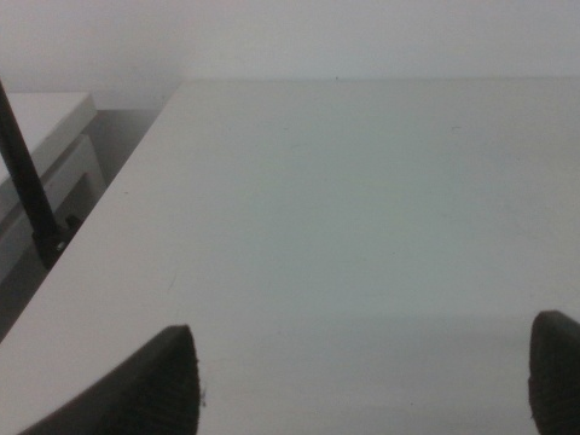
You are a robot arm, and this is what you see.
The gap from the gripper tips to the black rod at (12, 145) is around 15.3 inches.
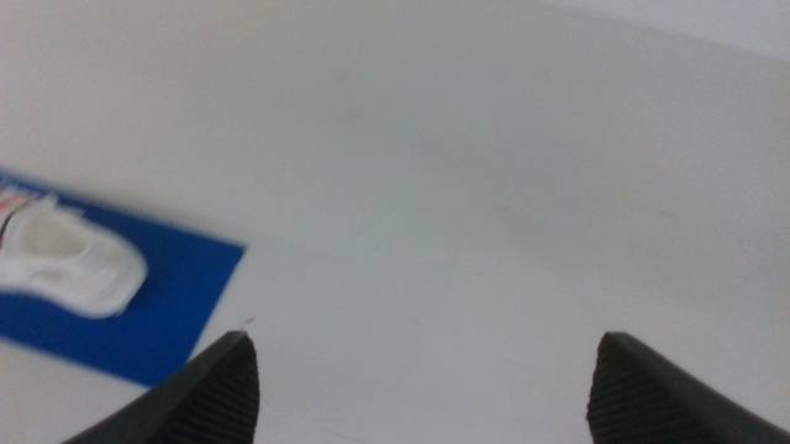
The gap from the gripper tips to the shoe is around 11.9 inches.
